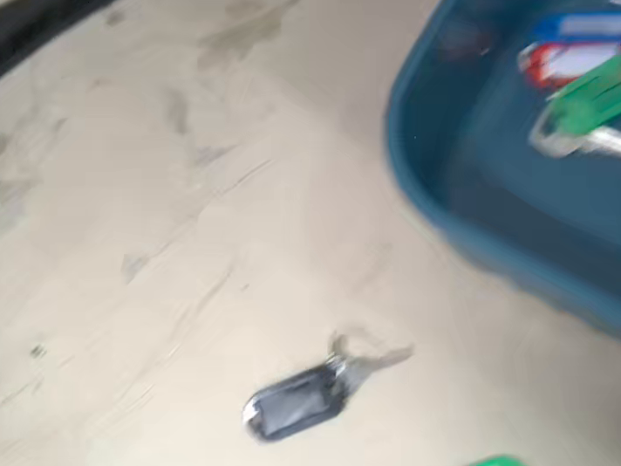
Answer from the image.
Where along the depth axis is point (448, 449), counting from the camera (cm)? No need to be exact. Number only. 24
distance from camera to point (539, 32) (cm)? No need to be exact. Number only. 29
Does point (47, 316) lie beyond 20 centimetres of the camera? Yes
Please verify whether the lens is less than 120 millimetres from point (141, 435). No
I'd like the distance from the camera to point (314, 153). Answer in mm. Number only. 319
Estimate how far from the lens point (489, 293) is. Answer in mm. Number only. 262
